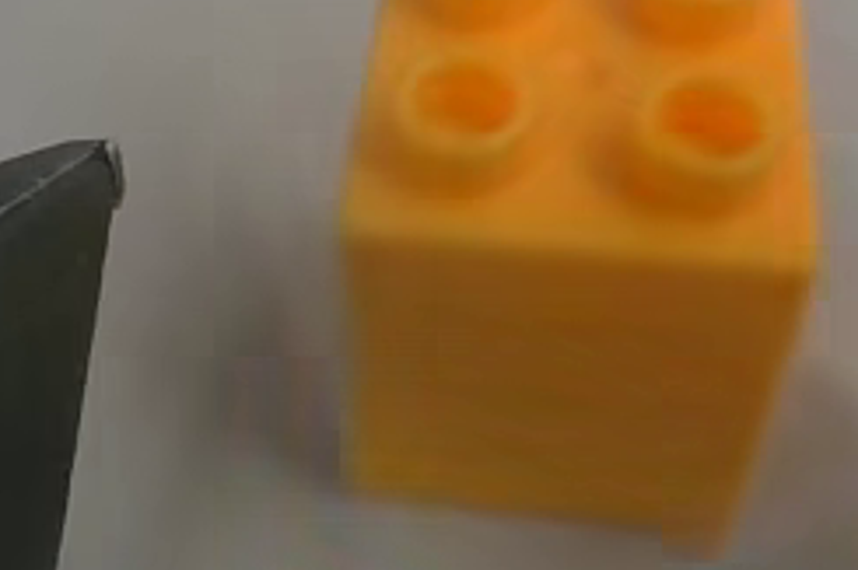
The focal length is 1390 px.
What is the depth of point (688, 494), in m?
0.104
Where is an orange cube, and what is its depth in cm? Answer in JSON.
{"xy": [586, 239], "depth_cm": 8.8}
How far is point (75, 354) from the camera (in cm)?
8.6
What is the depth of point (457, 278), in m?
0.091
